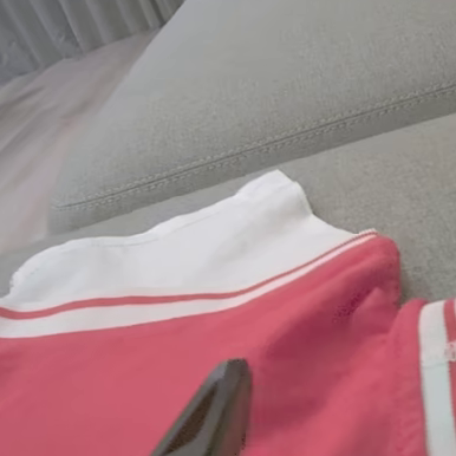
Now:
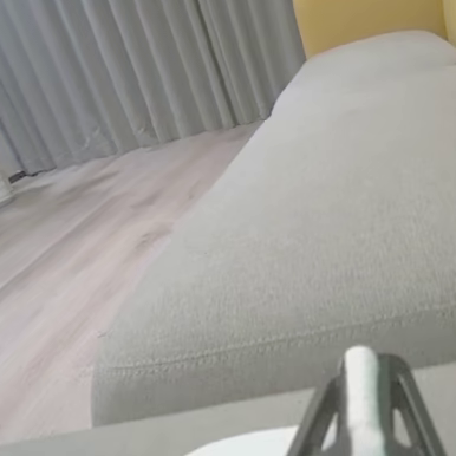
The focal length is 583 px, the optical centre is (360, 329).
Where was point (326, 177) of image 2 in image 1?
[260, 16]
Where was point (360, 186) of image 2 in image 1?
[295, 16]
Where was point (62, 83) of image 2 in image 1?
out of view
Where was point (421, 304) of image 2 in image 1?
[363, 102]
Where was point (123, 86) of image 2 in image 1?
out of view
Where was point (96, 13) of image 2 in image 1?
out of view
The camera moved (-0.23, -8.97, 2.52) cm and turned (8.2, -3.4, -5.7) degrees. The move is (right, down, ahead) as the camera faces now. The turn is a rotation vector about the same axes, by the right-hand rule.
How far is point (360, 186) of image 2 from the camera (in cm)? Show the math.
Same point in image 1: (295, 16)
Lens distortion: small
Corrected for the turn = (295, 16) rotated by (-8.2, 3.4, 5.7) degrees = (358, 114)
Shift in y = 114 - 186 = -72 px
Pixels from centre = 114 - 329 = -215 px
Depth = (focal length × move down - pixels from centre × move ahead) / shift = (583 × (-8.97) - (-215) × 2.52) / (-72) = (-5229.51 - (-541.8)) / (-72) = -4687.71 / (-72) = 65.1 cm
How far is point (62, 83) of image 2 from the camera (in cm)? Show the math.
Same point in image 1: out of view, so can't triangulate
Depth ≈ 339.0 cm
